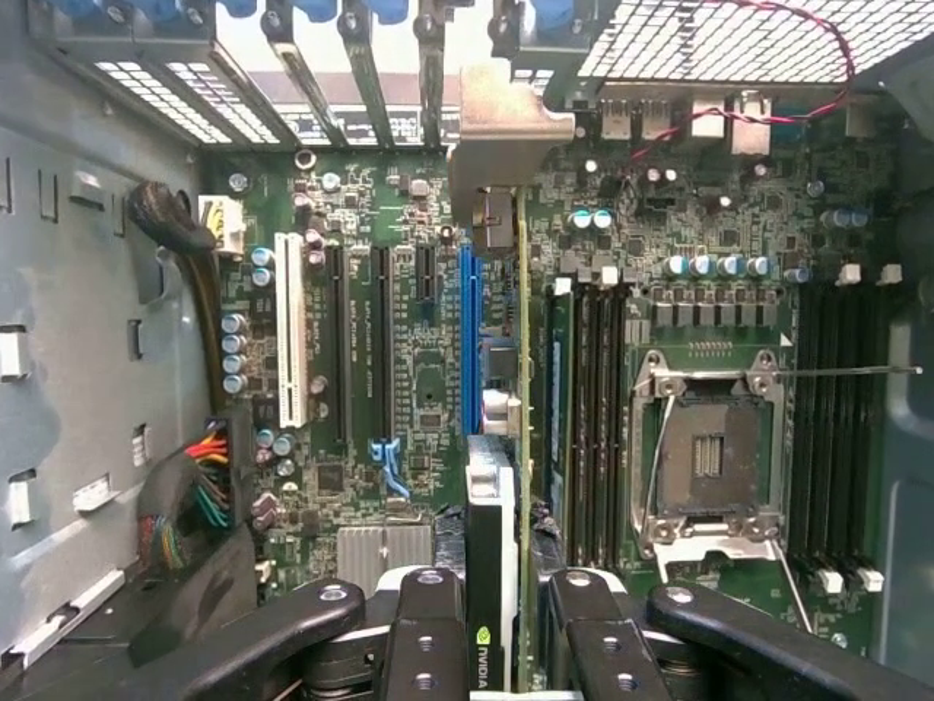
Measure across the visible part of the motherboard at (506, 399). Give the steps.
Real span ≈ 30.5 cm
Opposite edges: (252, 409), (882, 386)
Span in the image = √((882 − 252)² + (409 − 386)²) = 630 px
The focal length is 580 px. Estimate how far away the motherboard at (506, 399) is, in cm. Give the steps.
Depth = focal length × real span / span in the image = 580 × 30.5 / 630 = 28.1 cm
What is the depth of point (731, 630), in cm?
8.8
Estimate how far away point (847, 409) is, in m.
0.28
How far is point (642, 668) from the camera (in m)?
0.08
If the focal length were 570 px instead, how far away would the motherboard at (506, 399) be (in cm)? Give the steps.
Depth = focal length × real span / span in the image = 570 × 30.5 / 630 = 27.6 cm
